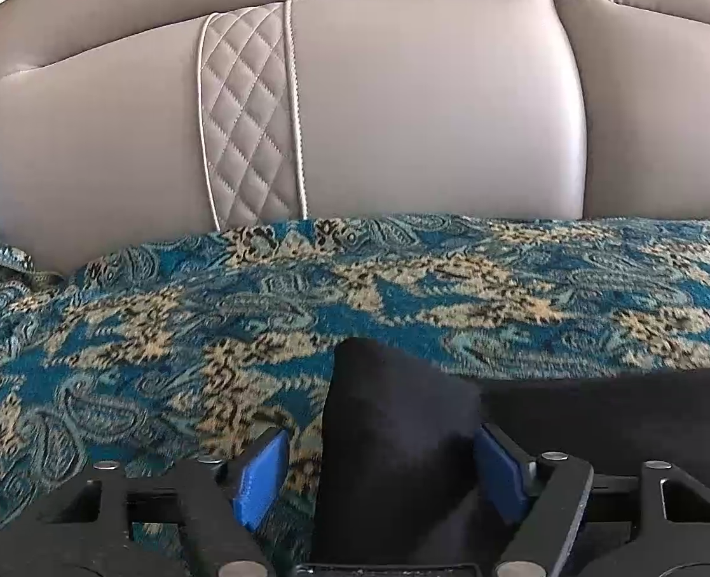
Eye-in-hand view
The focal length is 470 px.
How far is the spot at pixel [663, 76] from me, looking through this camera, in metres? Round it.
approx. 0.40 metres
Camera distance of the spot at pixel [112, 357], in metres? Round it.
approx. 0.27 metres
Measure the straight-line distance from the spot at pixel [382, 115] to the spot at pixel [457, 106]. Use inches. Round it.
approx. 3 inches
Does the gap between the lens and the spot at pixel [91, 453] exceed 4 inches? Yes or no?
yes
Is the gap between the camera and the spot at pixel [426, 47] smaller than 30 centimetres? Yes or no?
no
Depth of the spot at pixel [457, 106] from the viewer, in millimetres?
approx. 405 millimetres
